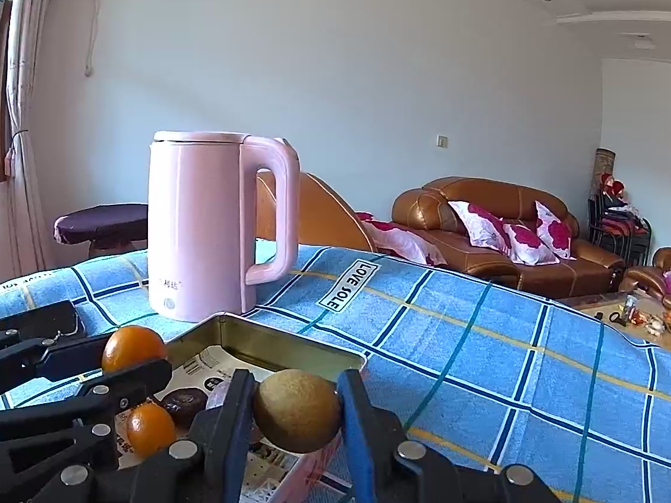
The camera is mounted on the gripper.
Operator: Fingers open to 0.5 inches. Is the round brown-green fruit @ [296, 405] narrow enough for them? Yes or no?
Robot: no
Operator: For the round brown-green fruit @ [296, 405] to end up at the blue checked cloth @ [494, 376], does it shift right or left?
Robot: right
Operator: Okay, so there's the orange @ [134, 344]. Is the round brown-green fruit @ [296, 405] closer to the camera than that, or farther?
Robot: closer
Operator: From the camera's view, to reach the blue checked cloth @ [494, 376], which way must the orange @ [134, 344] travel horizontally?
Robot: right
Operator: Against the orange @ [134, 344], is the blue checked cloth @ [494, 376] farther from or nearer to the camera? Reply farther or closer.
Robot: farther
